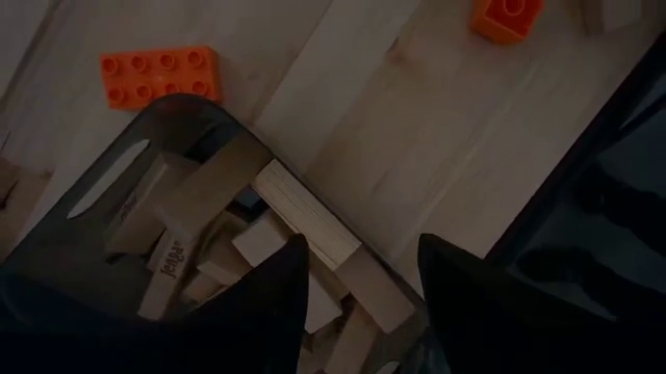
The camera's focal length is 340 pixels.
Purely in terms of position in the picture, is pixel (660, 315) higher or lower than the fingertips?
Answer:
Pixel (660, 315) is lower in the picture.
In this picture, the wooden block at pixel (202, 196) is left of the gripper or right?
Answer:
Relative to my fingers, the wooden block at pixel (202, 196) is on my left.
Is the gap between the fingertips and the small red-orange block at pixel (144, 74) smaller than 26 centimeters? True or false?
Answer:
True
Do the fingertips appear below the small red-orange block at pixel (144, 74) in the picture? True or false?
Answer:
True.
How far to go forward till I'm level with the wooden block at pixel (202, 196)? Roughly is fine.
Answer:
The forward distance from the fingertips along the approach axis to the wooden block at pixel (202, 196) is 7 centimeters.
